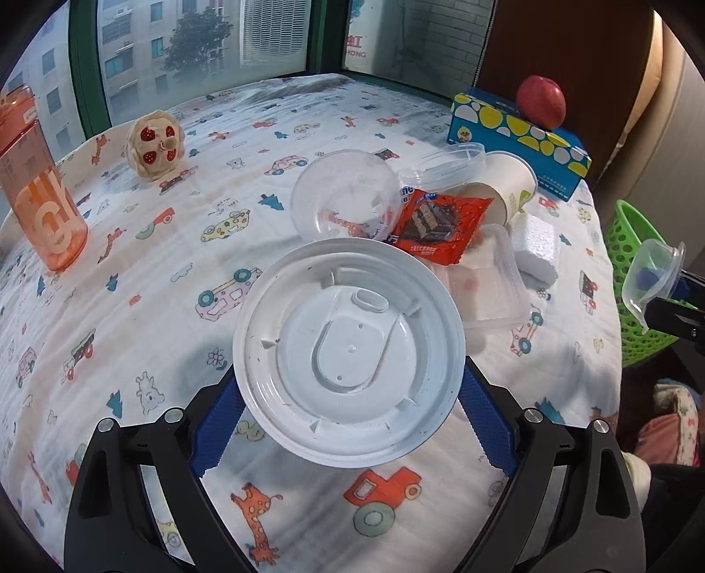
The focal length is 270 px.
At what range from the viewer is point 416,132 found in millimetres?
376

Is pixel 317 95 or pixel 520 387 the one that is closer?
pixel 520 387

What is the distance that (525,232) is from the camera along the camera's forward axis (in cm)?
21.0

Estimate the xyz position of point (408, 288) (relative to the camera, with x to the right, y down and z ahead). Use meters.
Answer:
(0.022, 0.001, 0.112)

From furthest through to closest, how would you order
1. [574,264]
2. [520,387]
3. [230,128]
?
1. [230,128]
2. [574,264]
3. [520,387]

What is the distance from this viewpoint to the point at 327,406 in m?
0.10

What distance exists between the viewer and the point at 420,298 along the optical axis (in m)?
0.11

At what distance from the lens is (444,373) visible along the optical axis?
0.10 meters

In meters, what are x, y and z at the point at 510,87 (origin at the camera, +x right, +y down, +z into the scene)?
(0.292, -0.370, 0.343)

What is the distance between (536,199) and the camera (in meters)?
0.29

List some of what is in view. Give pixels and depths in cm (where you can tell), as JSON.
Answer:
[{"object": "green basket", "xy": [626, 265]}, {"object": "orange snack wrapper", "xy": [441, 223], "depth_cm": 16.2}, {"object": "clear tray", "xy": [489, 287]}, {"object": "tablecloth", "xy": [176, 265], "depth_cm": 18.3}, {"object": "clear dome lid", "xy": [342, 194]}, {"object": "paper cup", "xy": [502, 185], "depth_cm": 20.3}]

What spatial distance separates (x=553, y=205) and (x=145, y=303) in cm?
46.9

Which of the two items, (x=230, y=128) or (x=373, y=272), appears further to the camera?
(x=230, y=128)

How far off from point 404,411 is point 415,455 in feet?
0.18

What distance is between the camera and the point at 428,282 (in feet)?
0.36

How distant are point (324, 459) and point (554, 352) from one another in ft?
0.60

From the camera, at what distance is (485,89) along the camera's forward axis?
378 millimetres

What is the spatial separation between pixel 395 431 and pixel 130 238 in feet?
0.90
